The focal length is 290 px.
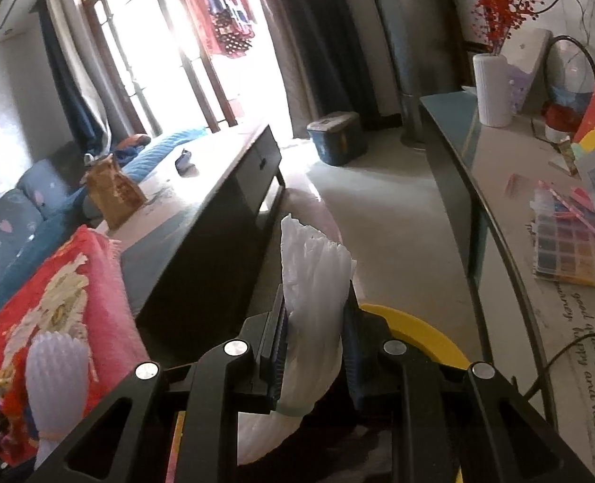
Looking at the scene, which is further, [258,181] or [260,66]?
[260,66]

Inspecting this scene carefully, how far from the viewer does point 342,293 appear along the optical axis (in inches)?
3.74

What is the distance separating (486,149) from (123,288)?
848 millimetres

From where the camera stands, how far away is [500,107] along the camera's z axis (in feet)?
1.78

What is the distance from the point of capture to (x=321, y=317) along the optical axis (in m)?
0.09

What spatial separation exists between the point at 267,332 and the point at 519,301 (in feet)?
1.20

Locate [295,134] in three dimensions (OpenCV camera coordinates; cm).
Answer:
(-1.7, -71.3, 185.4)

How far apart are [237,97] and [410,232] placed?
78.27 inches

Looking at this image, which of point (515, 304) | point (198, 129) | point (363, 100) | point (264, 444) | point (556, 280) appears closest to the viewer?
point (264, 444)

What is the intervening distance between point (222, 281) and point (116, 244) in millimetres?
342

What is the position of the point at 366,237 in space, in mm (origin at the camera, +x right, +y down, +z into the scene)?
(265, -14, 1093)

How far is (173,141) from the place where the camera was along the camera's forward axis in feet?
5.97

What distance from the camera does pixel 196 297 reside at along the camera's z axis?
28.51 inches

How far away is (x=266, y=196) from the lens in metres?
1.31

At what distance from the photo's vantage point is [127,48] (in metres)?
1.86

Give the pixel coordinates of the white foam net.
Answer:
[315,274]

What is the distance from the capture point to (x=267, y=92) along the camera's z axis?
93.08 inches

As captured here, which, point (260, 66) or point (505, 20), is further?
point (260, 66)
